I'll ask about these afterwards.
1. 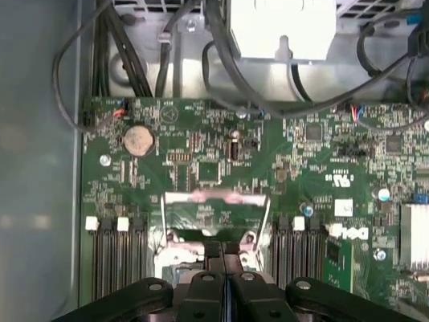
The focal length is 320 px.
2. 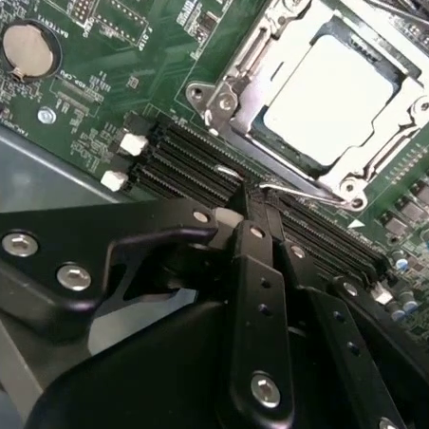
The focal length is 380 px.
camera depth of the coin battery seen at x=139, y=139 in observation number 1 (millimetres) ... 217
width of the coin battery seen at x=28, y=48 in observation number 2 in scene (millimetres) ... 23
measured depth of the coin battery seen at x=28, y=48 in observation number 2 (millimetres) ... 150
